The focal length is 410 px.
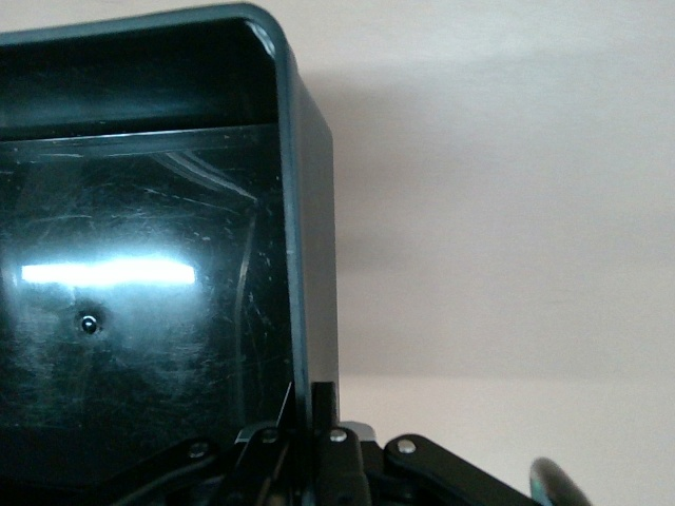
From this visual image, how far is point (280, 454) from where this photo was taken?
0.109m

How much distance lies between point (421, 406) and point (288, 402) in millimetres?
284

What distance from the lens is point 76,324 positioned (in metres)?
0.235

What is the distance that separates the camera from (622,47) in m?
0.261

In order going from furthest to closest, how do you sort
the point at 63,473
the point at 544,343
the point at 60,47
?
the point at 544,343 > the point at 63,473 > the point at 60,47

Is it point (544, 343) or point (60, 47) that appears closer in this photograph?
point (60, 47)

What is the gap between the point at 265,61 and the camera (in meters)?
0.126

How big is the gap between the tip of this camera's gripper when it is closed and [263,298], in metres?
0.074

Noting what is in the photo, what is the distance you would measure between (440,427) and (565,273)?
7.47 inches

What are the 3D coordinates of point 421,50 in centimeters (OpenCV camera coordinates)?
(5.5, -14.0, 27.7)

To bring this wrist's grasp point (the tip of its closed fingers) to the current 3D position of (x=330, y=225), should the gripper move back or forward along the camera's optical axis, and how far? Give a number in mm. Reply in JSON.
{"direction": "forward", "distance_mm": 21}

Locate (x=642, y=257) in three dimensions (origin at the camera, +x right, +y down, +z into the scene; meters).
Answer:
(0.233, 0.002, 0.311)

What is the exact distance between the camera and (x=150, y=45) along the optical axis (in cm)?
11.8

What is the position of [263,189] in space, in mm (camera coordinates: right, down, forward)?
(-40, -34, 210)

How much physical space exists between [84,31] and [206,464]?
0.397 feet

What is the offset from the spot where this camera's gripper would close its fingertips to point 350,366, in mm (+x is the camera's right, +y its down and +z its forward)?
(21, 45, 220)

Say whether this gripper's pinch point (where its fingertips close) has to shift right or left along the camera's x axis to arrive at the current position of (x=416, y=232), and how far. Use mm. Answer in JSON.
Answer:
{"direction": "right", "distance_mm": 72}

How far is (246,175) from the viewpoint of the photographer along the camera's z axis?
0.209 m

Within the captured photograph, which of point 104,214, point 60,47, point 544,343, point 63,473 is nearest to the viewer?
point 60,47

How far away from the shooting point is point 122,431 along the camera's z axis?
0.791 ft

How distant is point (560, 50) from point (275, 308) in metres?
0.247

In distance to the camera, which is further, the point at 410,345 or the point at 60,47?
the point at 410,345

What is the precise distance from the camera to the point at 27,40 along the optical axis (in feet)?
0.374

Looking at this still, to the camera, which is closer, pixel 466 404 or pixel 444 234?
pixel 444 234

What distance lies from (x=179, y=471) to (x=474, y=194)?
271 mm

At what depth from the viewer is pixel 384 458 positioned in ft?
0.364

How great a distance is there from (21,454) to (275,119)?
25.9 cm
